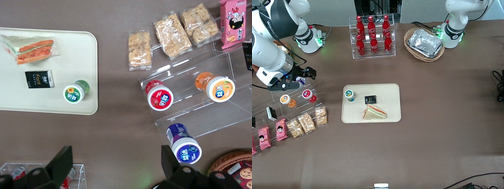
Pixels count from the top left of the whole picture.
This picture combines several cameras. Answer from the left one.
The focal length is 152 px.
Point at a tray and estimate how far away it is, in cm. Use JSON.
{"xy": [71, 51], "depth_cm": 46.4}
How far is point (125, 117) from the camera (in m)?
0.527
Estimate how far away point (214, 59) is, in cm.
45.9
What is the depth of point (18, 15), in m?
0.437
